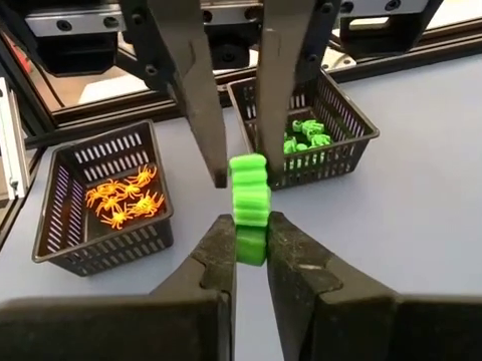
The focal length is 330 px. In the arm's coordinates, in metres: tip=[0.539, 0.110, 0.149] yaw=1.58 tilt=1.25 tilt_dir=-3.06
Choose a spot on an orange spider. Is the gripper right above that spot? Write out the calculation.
Orange spider: at (147, 206)
Spot straight below the gripper: (249, 233)
Offset right in the image ~ -0.111 m
Offset up in the image ~ 0.163 m
Image right, in the arm's axes = (cos(yaw), sin(yaw)) = (cos(1.58), sin(1.58)) = (-0.009, 1.000)
Image up, in the arm's axes = (-sin(yaw), cos(yaw)) = (-1.000, -0.009)
Move = offset right * image right + offset up * image up = -0.111 * (-0.009, 1.000) + 0.163 * (-1.000, -0.009) = (-0.162, -0.112) m
Goal = tip + move = (0.539, 0.110) + (-0.162, -0.112) = (0.377, -0.002) m
Length of the move = sqrt((-0.162)**2 + (-0.112)**2) = 0.197 m
Lined up (within 0.02 m)? 0.197 >= 0.02, so no
